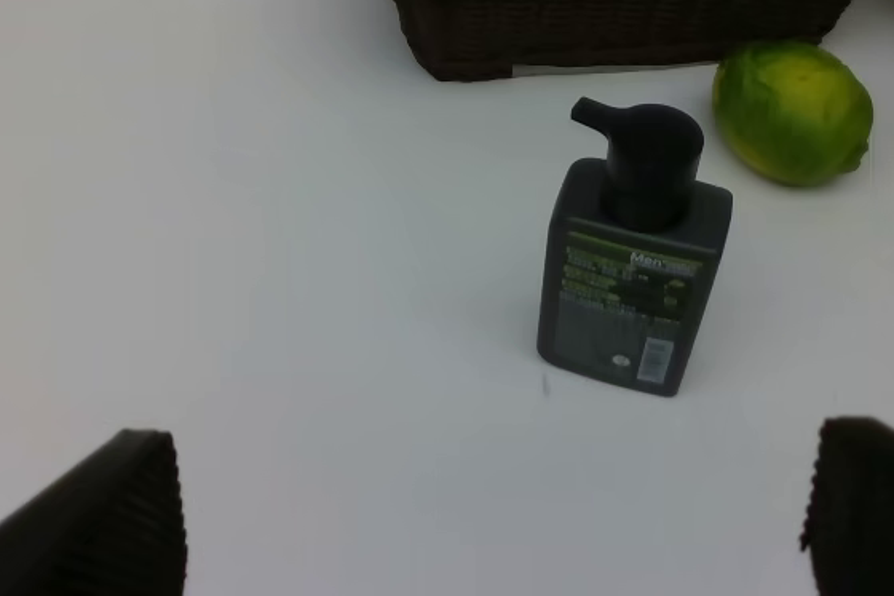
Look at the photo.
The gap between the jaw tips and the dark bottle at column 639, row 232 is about 232 millimeters.
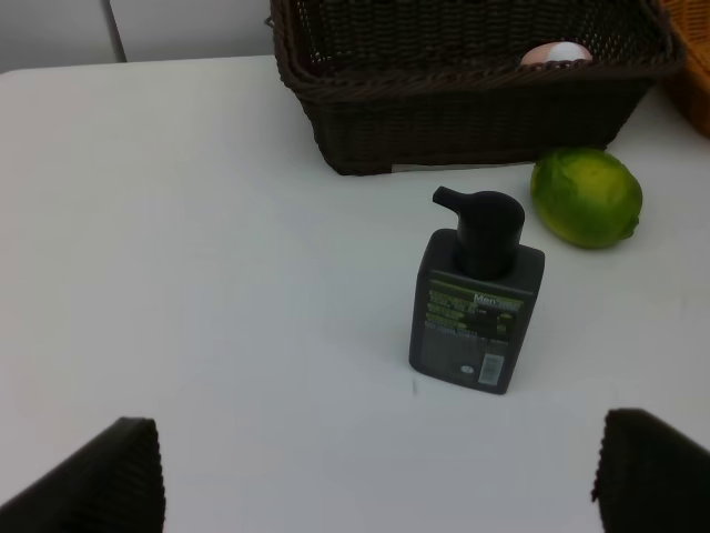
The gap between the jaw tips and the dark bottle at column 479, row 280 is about 232 millimeters.
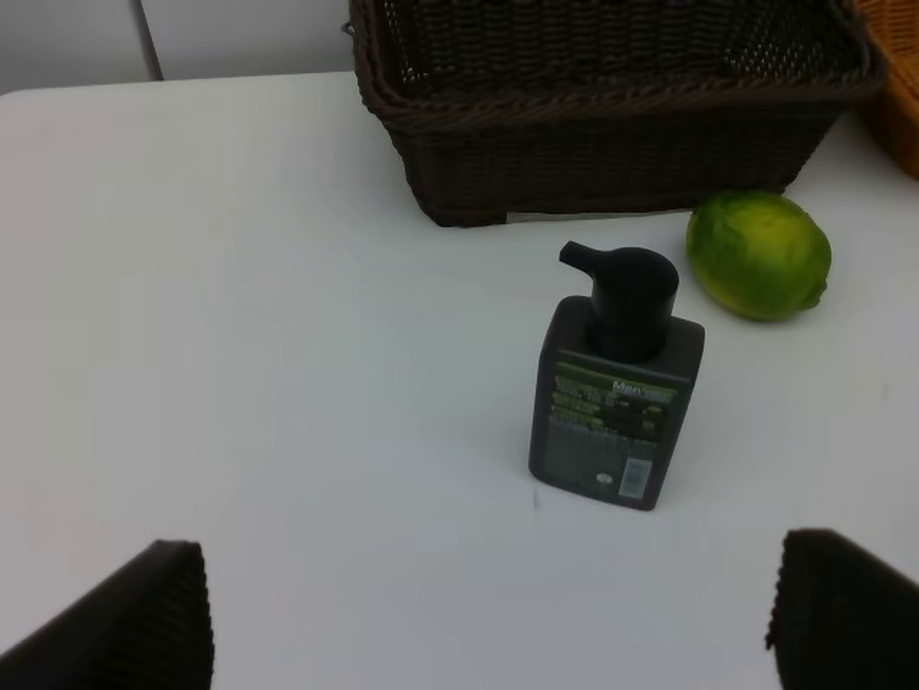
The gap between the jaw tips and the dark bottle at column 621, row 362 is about 232 millimeters.
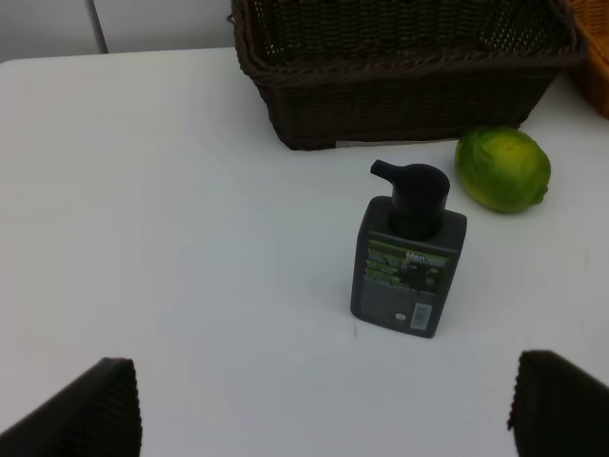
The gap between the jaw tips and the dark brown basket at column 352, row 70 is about 370 millimeters.
